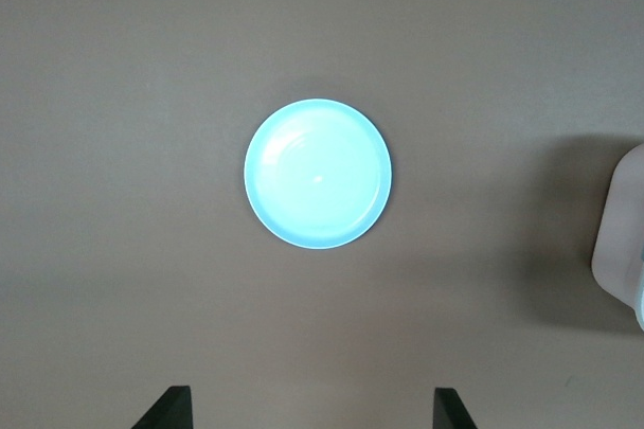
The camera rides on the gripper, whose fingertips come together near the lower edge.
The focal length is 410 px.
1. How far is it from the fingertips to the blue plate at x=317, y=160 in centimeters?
40.1 cm.
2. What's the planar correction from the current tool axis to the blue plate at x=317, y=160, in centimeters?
Left 1.7 cm / up 15.1 cm.
